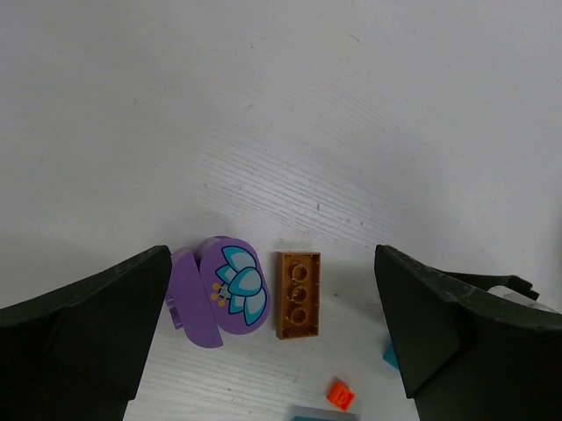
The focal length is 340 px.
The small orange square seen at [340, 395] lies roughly 0.187 m from the fingertips.
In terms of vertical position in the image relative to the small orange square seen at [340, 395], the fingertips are further up.
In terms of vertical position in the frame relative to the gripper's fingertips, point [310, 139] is further up.
